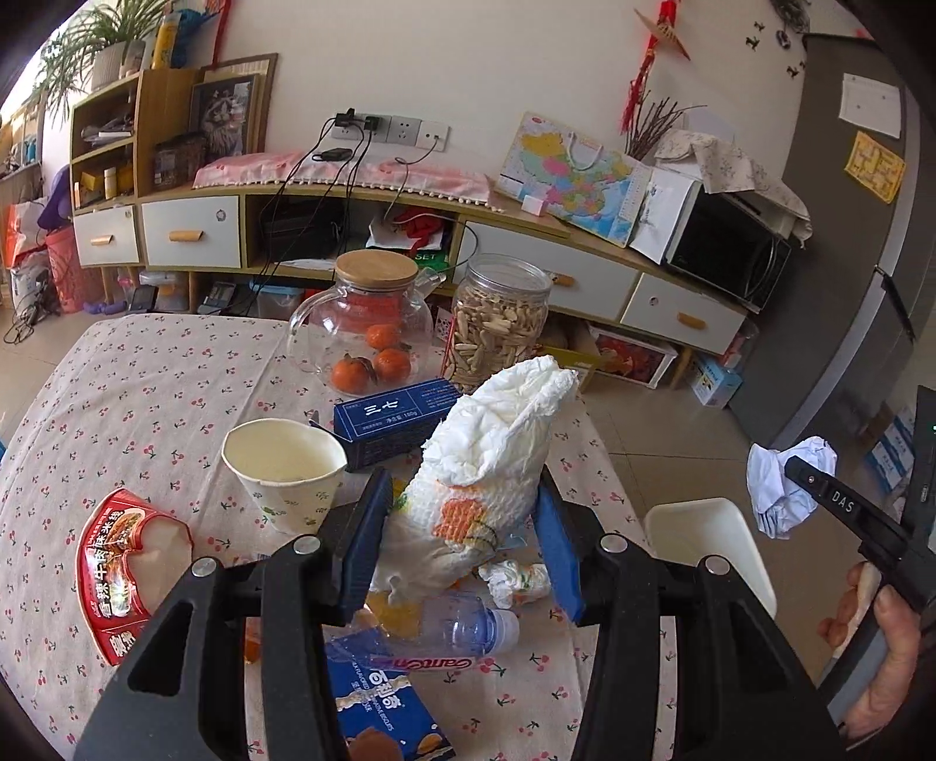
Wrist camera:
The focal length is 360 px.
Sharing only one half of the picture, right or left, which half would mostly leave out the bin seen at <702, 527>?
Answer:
Left
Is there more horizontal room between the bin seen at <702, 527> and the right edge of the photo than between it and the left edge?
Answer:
No
